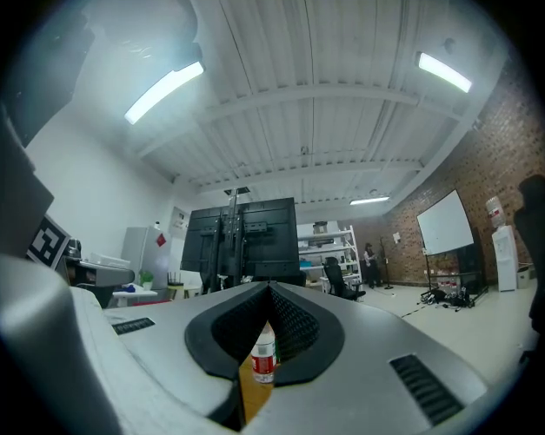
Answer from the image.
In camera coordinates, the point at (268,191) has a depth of 355.1 centimetres.
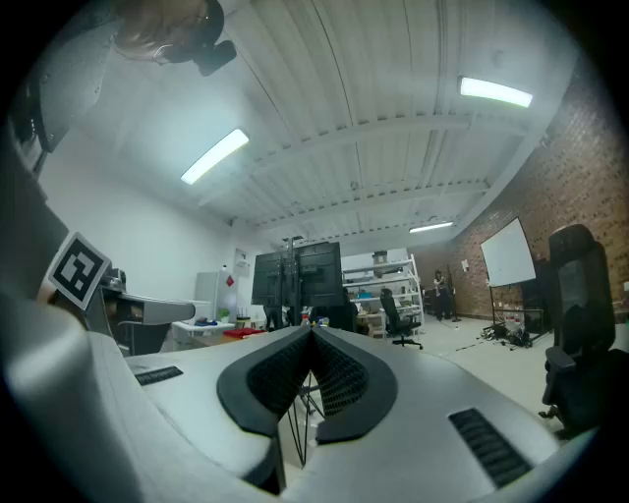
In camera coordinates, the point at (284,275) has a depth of 179.2 centimetres.
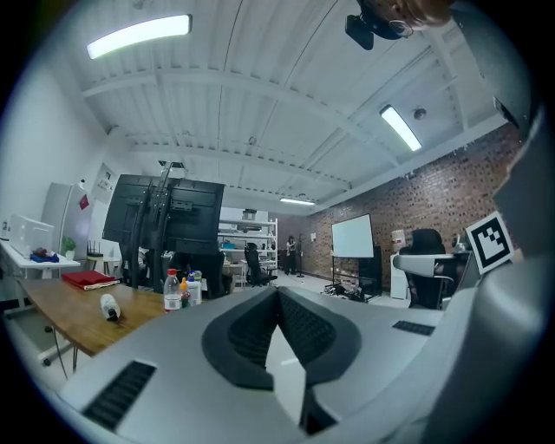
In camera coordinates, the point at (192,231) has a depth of 109.0 centimetres.
